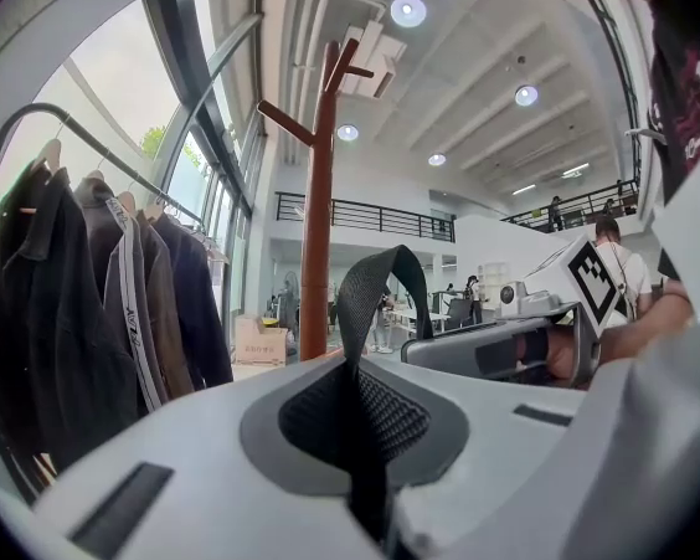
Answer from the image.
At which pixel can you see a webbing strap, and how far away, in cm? (370, 312), 10 centimeters
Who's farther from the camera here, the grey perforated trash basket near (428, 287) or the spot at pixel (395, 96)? no grey perforated trash basket visible
